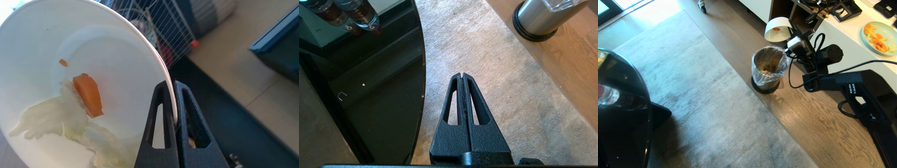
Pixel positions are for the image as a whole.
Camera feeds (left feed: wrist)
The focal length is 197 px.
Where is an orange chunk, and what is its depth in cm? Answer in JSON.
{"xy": [88, 94], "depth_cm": 15.4}
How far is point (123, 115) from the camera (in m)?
0.16
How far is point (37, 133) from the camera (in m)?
0.15
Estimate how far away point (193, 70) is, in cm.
112.9
